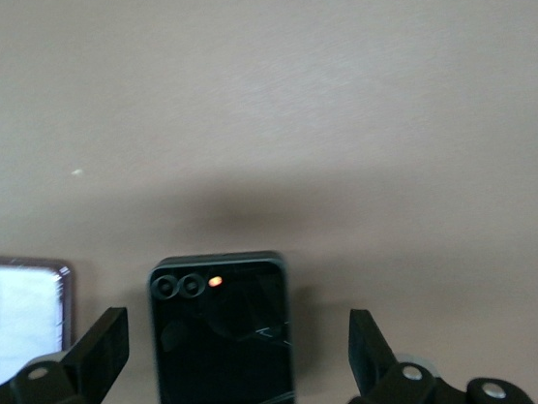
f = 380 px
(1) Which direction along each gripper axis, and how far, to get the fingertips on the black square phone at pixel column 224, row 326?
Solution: About 1.0 cm left, 1.7 cm down and 2.4 cm forward.
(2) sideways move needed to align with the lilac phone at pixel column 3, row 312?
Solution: 12.4 cm left to line up with the lilac phone at pixel column 3, row 312.
